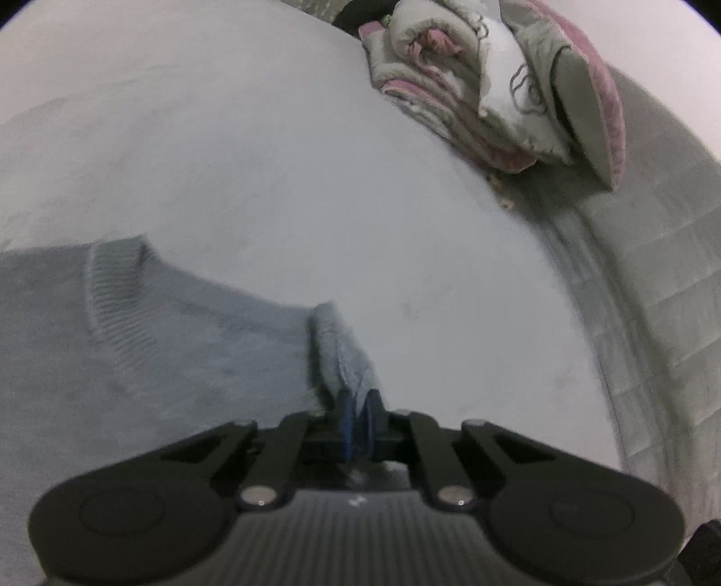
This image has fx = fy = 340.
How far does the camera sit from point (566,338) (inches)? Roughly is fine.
~21 inches

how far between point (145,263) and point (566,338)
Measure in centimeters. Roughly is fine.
~64 centimeters

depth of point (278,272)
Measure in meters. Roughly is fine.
~0.23 meters

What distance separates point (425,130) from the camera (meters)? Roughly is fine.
~0.66 meters

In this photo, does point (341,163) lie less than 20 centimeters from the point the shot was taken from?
no

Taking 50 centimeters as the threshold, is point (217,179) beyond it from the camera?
no

